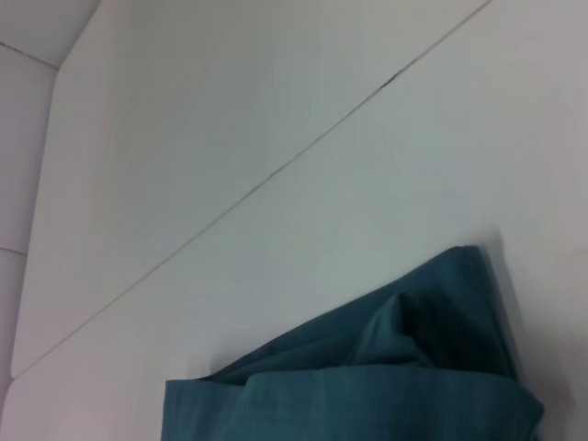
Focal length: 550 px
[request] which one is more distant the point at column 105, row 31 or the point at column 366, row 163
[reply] It would be the point at column 105, row 31.
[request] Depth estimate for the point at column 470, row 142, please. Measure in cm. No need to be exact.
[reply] Roughly 28 centimetres.
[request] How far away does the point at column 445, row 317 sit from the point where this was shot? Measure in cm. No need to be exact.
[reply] That's 24 centimetres.
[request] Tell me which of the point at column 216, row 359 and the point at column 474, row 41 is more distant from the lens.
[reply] The more distant is the point at column 216, row 359.
